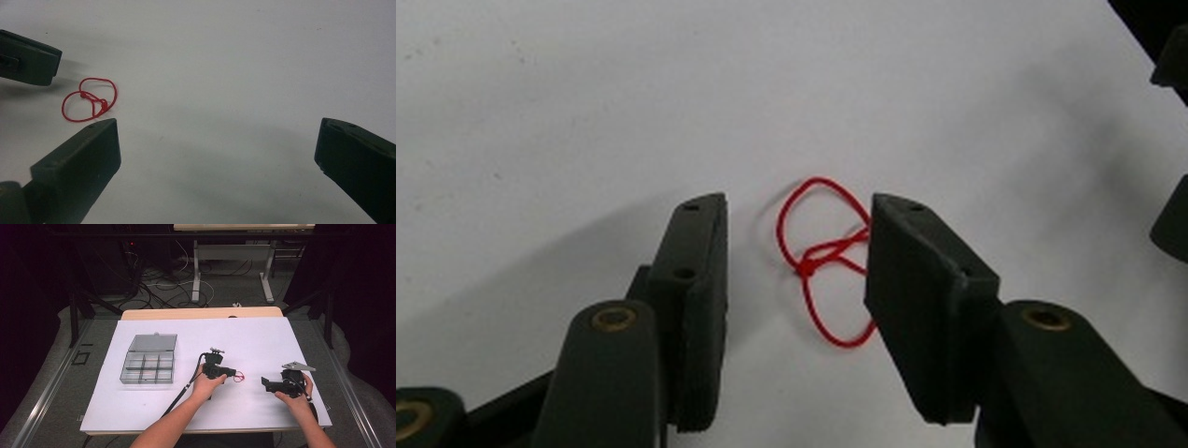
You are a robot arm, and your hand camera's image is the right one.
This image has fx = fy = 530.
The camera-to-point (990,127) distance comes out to 8 inches.
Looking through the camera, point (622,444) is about 2 inches away.
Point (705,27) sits 6 inches from the camera.
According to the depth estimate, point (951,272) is 3 inches from the camera.
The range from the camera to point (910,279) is 3 inches.
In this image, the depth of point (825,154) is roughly 6 inches.
